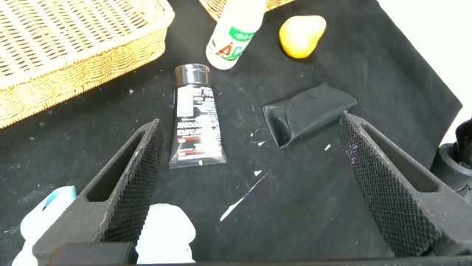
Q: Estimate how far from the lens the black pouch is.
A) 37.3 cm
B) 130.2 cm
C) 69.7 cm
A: A
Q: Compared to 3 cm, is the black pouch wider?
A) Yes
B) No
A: A
